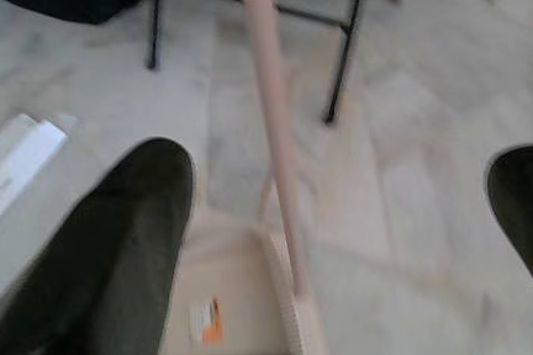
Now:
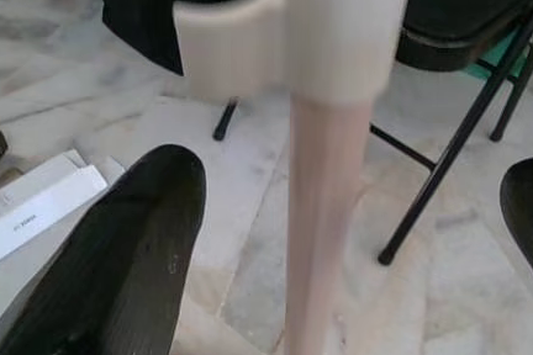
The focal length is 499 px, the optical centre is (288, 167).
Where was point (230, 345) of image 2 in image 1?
[222, 224]
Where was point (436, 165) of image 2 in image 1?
[347, 27]
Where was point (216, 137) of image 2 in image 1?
[149, 66]
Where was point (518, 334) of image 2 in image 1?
[452, 144]
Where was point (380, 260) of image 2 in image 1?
[326, 120]
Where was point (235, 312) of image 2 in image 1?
[217, 197]
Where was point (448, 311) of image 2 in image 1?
[392, 144]
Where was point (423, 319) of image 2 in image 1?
[374, 156]
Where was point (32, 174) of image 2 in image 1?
out of view
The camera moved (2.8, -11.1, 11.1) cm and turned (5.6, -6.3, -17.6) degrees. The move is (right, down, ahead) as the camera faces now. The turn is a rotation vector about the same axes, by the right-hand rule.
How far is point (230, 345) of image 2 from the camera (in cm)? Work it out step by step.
Same point in image 1: (222, 224)
Lens distortion: small
Corrected for the turn = (222, 224) rotated by (-5.6, 6.3, 17.6) degrees = (254, 258)
Parallax in y = 258 - 345 = -87 px
Pixels from centre = 258 - 167 = 91 px
Depth = (focal length × move down - pixels from centre × move ahead) / parallax = (499 × (-11.1) - 91 × 11.1) / (-87) = (-5538.9 - 1010.1) / (-87) = -6549 / (-87) = 75.3 cm
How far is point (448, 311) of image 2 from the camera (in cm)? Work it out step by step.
Same point in image 1: (392, 144)
Lens distortion: small
Corrected for the turn = (392, 144) rotated by (-5.6, 6.3, 17.6) degrees = (445, 234)
Parallax in y = 234 - 311 = -77 px
Pixels from centre = 234 - 167 = 67 px
Depth = (focal length × move down - pixels from centre × move ahead) / parallax = (499 × (-11.1) - 67 × 11.1) / (-77) = (-5538.9 - 743.7) / (-77) = -6282.6 / (-77) = 81.6 cm
